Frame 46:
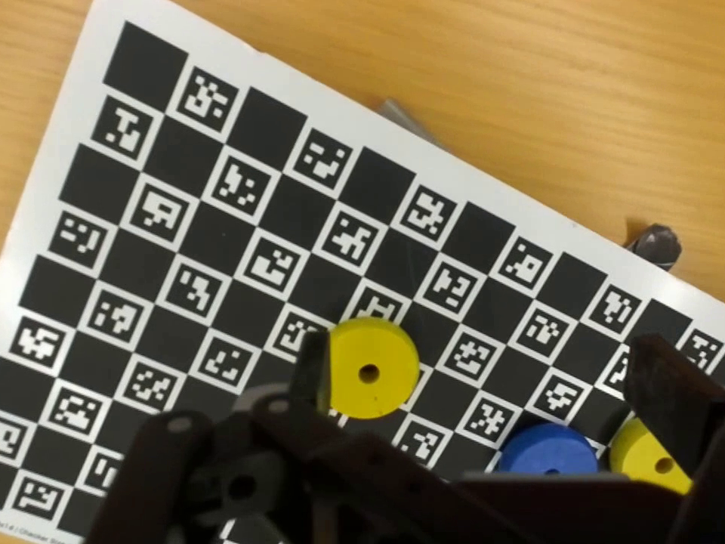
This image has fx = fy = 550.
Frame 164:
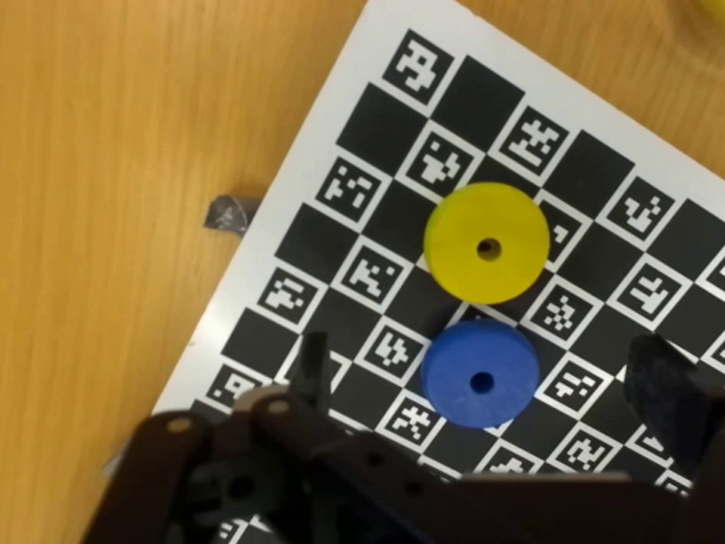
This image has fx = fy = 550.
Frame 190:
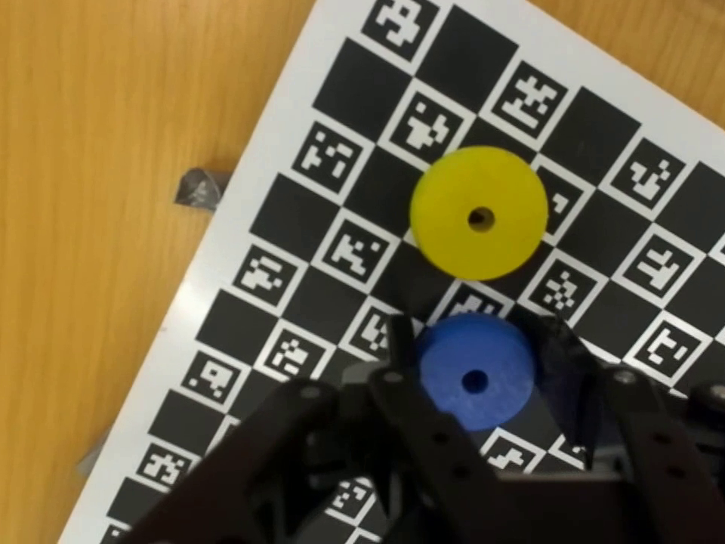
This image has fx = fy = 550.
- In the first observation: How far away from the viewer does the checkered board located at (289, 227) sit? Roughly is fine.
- 7 inches
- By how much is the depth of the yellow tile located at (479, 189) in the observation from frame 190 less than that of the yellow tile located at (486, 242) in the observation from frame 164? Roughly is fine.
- 1 inch
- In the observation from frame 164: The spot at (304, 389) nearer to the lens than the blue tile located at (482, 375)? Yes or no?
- yes
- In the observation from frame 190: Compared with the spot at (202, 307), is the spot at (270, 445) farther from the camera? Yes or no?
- no
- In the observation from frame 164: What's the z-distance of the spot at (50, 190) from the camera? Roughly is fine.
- 8 inches
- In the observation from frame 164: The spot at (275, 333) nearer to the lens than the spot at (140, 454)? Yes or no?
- no
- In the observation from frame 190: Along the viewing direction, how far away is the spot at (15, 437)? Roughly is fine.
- 9 inches
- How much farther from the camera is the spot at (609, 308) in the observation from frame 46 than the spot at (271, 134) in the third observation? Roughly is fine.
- 2 inches
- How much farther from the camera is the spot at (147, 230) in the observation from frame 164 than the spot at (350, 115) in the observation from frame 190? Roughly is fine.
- 2 inches
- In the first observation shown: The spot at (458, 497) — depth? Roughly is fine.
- 3 inches
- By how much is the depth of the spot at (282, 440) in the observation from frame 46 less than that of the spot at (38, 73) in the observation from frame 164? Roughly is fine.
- 3 inches
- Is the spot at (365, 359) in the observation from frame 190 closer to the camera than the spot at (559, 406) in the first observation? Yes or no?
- yes
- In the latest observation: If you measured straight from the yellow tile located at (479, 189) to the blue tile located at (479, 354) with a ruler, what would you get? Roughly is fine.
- 2 inches
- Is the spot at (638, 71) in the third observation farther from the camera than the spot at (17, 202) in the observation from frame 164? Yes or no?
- no
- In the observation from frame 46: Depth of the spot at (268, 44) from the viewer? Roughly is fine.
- 8 inches
